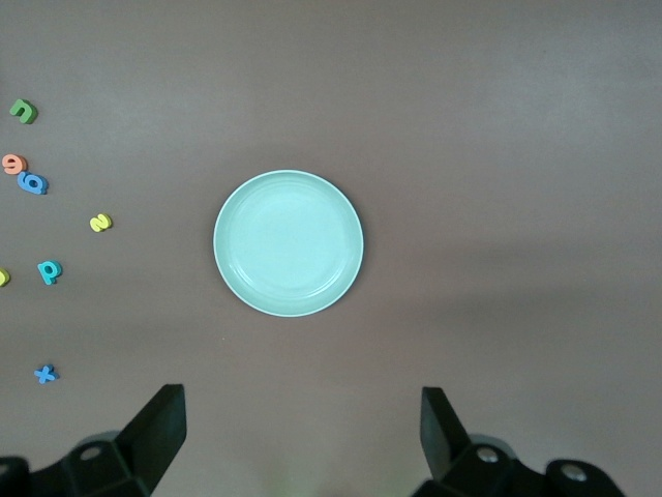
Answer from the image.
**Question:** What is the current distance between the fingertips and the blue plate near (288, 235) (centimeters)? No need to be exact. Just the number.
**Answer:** 40

